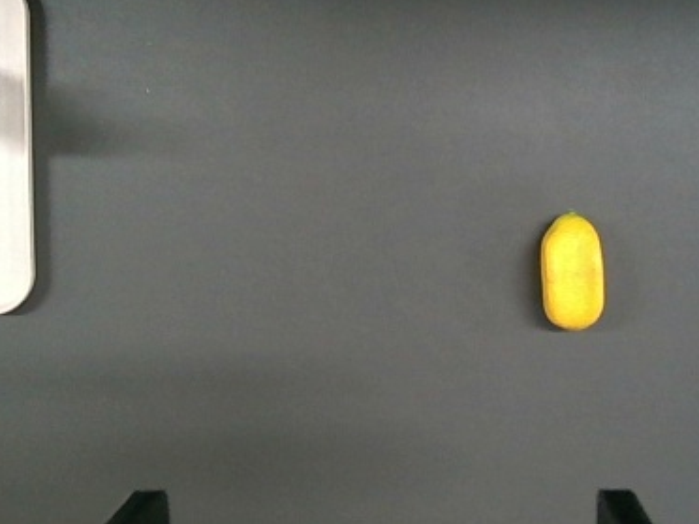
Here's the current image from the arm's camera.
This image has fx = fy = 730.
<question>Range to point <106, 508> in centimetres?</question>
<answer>62.5</answer>
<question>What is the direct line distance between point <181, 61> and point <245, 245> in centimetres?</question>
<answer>15.1</answer>
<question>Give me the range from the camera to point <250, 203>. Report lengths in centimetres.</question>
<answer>58.1</answer>
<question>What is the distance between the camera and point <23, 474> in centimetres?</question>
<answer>63.0</answer>
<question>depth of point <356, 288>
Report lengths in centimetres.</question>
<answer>57.9</answer>
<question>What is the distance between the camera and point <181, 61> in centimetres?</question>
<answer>57.3</answer>
